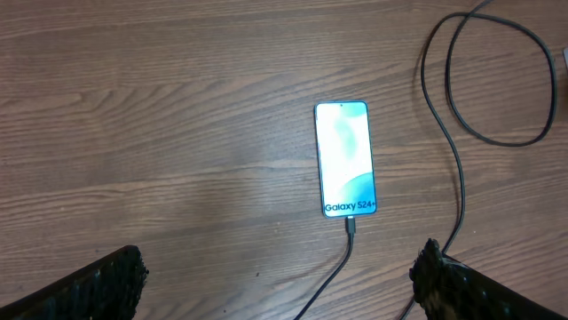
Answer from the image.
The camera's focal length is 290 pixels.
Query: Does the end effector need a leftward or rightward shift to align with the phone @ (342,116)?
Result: Right.
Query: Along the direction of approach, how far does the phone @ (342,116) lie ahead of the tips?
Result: 31.7 centimeters.
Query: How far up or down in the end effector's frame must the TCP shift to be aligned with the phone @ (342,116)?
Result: 5.0 centimeters down.
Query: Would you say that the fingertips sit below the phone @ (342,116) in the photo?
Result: Yes.
